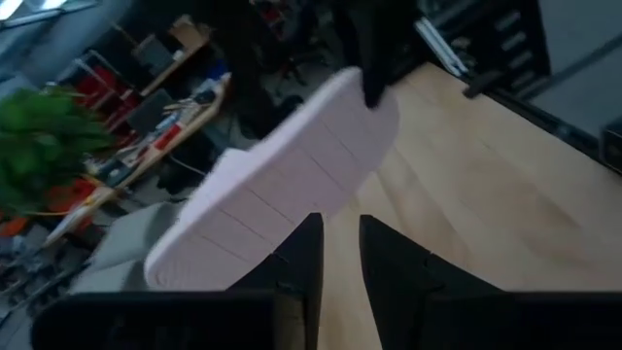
The distance from the camera to pixel x=352, y=153 exceeds that to pixel x=295, y=257 by 18.8 cm.
Between pixel x=445, y=157 and the slide @ x=282, y=185, the one that lies farther from the camera is pixel x=445, y=157.
Relative to the camera, pixel x=582, y=278 sits at a depth of 26.5 cm.
Pixel x=385, y=73 has a depth from the camera of 25.7 cm.
Measured in 3D, the distance from the slide @ x=282, y=185 to pixel x=36, y=262 is 329.0 cm.
In this image, the depth of pixel x=36, y=262 is roughly 255.2 cm.
